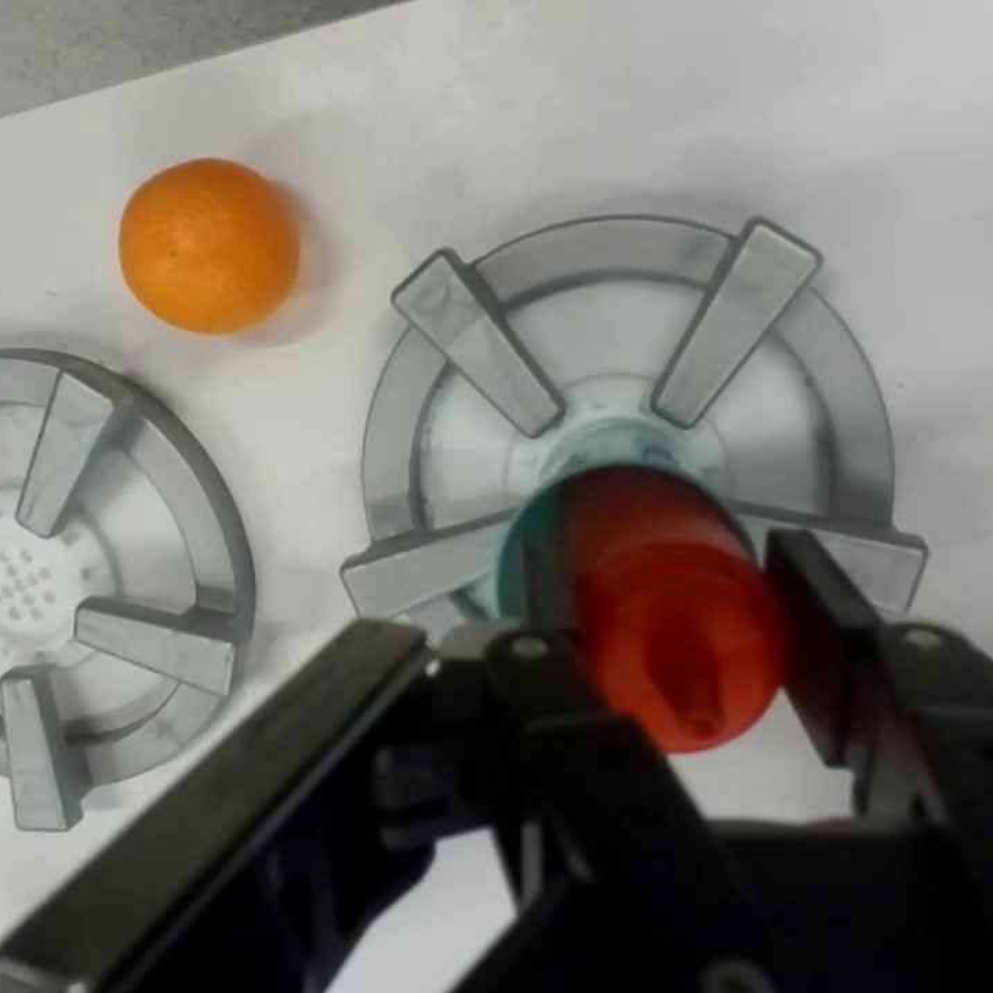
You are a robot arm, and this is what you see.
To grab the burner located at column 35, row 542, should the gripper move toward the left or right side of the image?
Left.
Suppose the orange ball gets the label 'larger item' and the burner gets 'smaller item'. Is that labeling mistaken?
Yes.
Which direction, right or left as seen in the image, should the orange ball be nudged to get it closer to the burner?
Left.
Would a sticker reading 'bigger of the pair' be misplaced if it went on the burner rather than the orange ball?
No.
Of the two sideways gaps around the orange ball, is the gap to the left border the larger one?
No.
